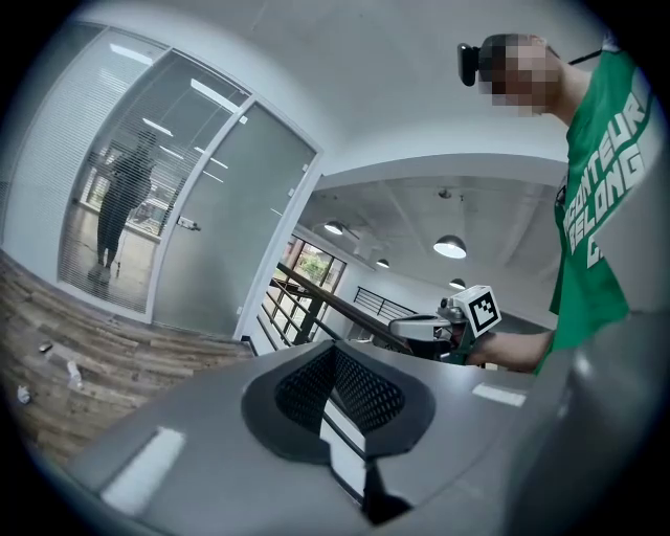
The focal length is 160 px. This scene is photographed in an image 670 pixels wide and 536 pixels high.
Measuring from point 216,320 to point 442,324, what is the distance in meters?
1.87

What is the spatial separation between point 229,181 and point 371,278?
6719mm

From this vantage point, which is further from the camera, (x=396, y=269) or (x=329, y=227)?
(x=396, y=269)

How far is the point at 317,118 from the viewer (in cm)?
143.1

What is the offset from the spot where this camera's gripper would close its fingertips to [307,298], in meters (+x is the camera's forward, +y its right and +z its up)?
(6.255, -1.210, -1.329)

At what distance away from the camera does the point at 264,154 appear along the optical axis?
4.154 ft

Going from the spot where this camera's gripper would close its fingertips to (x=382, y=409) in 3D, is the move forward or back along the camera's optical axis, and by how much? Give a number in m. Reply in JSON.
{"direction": "back", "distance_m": 0.052}

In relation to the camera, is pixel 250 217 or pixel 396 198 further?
pixel 396 198

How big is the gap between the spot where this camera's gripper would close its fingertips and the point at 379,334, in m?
0.79

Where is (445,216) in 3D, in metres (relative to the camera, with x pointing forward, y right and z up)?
(3.159, 2.518, 1.140)

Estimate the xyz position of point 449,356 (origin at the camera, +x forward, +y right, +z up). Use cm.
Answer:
(21.7, 19.5, -15.8)

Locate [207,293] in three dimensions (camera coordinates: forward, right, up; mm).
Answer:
(1261, -1232, -272)

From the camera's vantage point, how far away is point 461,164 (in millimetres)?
796

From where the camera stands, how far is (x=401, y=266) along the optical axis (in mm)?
6241

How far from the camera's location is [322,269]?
255.30 inches

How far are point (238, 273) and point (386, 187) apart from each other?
323.6 centimetres

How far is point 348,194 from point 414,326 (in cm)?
435.7

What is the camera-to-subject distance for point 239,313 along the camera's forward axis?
1508mm

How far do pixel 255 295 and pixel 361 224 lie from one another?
4.33 m

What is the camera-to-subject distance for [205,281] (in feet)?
4.03

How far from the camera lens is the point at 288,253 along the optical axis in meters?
5.44

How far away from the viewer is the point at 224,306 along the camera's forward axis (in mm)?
1391

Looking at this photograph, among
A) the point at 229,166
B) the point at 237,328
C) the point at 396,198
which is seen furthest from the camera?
the point at 396,198

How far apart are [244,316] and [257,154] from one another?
1.65m

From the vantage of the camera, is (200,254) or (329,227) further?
(329,227)

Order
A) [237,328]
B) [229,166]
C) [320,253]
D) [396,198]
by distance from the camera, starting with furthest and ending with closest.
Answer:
1. [320,253]
2. [396,198]
3. [237,328]
4. [229,166]

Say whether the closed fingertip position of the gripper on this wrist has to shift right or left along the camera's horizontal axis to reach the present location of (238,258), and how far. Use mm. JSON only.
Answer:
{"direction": "left", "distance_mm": 961}
